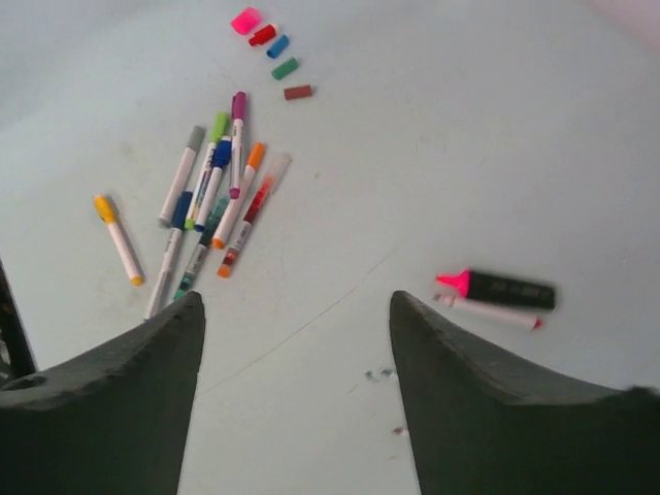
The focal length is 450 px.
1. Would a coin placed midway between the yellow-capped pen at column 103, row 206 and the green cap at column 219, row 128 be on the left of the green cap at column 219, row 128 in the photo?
yes
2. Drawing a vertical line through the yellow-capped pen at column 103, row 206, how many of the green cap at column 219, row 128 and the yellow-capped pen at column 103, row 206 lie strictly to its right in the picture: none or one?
one
